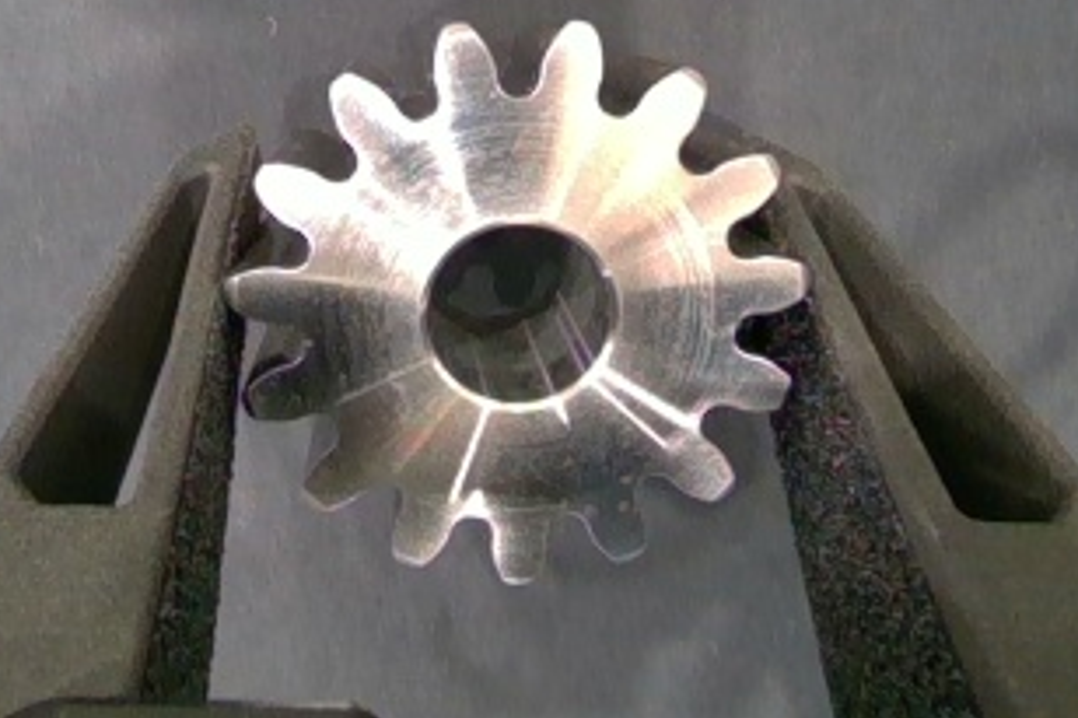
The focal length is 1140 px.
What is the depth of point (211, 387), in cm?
9.1
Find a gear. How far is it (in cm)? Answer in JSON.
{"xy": [502, 380], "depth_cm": 10.4}
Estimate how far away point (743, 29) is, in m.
0.14
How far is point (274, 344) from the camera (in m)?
0.11
